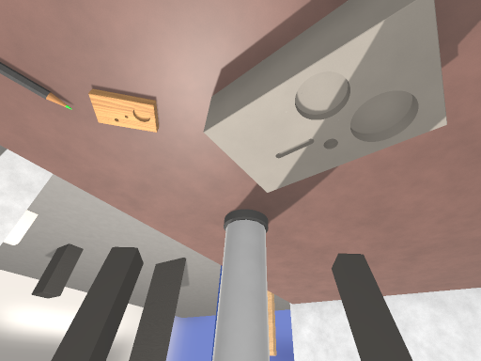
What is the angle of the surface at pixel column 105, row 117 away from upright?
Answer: 90 deg
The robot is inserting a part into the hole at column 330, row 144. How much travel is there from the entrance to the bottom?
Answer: 1 cm
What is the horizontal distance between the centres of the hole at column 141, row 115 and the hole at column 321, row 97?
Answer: 20 cm
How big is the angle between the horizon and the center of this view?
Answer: 39 deg
